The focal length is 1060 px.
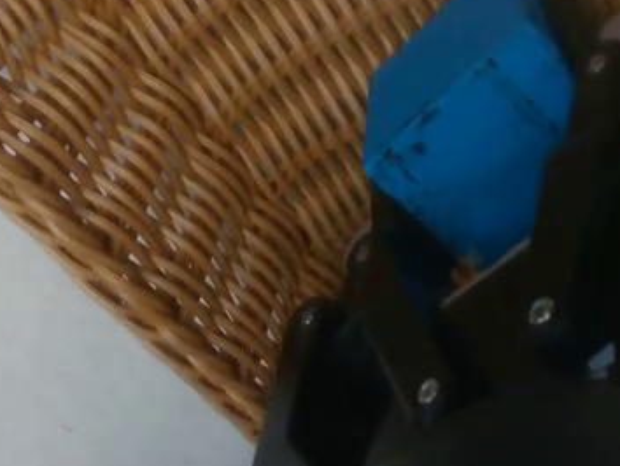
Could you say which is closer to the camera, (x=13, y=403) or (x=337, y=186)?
(x=337, y=186)

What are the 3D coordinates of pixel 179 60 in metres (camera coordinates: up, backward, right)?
(0.046, -0.289, -0.035)

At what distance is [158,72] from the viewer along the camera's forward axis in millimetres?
291

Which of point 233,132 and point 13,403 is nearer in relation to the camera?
point 233,132

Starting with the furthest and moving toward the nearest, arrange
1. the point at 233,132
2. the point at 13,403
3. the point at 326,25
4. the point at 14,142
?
the point at 13,403 → the point at 233,132 → the point at 326,25 → the point at 14,142

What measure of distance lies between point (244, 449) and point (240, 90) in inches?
6.25

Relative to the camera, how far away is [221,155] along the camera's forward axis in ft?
0.99

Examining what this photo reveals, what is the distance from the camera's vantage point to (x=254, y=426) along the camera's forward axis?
0.29 m

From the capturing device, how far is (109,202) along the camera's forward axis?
271mm

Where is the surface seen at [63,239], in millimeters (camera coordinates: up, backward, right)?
(-2, -261, -59)

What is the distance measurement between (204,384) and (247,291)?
0.03 m

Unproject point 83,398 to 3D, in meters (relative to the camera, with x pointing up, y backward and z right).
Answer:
(-0.060, -0.391, -0.082)

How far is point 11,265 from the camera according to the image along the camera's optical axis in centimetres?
35.8

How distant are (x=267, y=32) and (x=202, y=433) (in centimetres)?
17.2

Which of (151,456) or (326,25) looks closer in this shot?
(326,25)

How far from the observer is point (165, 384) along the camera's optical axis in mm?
382

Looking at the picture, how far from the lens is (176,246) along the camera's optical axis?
28.4 centimetres

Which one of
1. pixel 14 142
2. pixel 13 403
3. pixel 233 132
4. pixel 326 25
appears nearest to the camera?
pixel 14 142

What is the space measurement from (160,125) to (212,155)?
0.02 metres

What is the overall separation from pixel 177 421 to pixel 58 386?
0.04m

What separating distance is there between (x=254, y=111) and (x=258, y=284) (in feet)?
0.16

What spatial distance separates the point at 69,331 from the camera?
373 millimetres

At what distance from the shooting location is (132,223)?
27.4 centimetres
